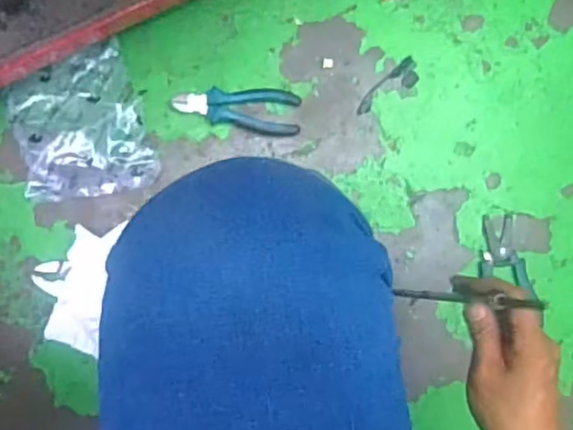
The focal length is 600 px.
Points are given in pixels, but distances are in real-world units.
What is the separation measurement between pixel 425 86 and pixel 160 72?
0.34 metres

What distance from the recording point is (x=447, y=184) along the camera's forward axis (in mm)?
785

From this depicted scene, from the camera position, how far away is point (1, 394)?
0.72 m

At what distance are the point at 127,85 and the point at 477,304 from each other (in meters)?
0.46

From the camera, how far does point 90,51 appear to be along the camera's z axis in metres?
0.70

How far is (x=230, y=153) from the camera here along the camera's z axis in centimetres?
75.5

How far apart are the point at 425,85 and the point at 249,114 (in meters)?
0.24

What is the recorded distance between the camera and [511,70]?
31.55 inches

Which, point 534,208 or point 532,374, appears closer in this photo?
point 532,374

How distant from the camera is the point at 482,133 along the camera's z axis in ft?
2.62

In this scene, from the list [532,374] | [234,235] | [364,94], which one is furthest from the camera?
[364,94]

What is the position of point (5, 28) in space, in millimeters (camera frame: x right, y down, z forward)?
(-261, -174, 583)

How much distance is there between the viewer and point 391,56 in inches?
30.79

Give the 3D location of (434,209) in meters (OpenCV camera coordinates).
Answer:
(0.196, -0.008, 0.784)

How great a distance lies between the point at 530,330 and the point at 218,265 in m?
0.27

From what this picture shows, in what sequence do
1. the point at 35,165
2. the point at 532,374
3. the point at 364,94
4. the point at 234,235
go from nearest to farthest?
the point at 234,235 < the point at 532,374 < the point at 35,165 < the point at 364,94

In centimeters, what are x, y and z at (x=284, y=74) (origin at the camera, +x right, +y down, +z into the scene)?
(-0.2, -17.7, 76.0)

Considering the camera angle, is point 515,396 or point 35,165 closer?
point 515,396

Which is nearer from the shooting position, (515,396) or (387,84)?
(515,396)

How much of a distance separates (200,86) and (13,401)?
1.400ft

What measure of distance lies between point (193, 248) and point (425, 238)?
514 mm

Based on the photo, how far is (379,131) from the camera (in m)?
0.78

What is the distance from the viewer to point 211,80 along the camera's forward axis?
75.2 centimetres
